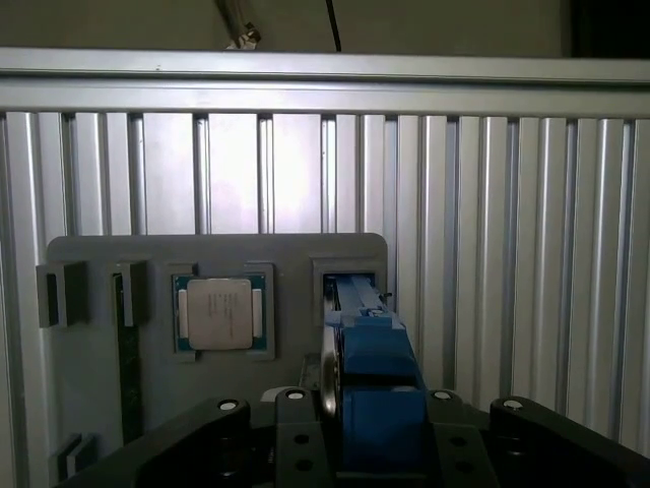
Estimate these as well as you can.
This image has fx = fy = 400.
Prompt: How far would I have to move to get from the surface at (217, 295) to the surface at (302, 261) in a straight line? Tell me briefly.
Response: Close to 0.053 metres.

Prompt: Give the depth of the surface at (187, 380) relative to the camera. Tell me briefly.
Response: Depth: 0.247 metres.

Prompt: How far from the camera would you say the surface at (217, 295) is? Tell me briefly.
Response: Somewhere near 0.231 metres.

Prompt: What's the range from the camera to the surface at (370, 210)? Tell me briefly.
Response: Somewhere near 0.255 metres.

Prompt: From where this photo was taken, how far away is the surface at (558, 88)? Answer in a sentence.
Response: That's 0.258 metres.

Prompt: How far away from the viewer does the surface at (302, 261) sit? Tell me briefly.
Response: Approximately 0.245 metres.

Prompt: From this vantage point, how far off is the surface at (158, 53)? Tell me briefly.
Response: 0.235 metres from the camera.

